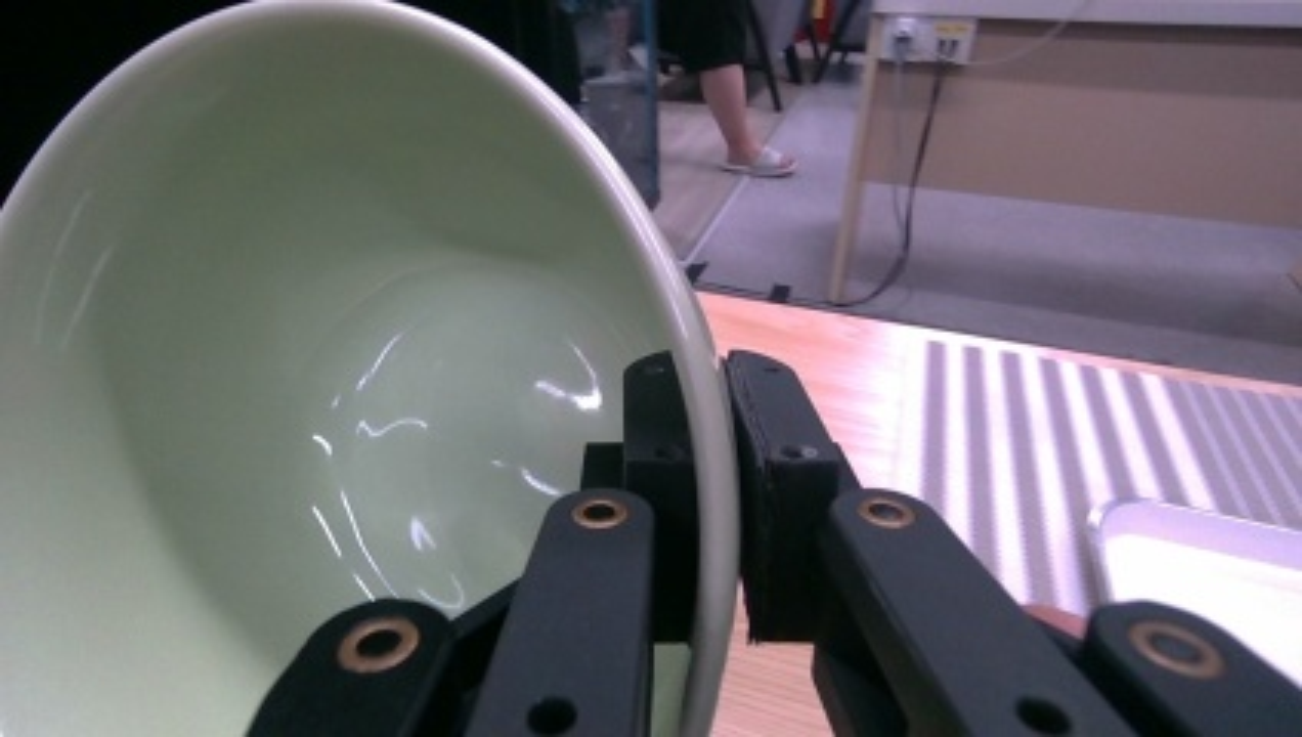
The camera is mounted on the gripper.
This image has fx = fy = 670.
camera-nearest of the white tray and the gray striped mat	The white tray.
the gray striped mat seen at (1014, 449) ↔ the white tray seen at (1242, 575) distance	104 mm.
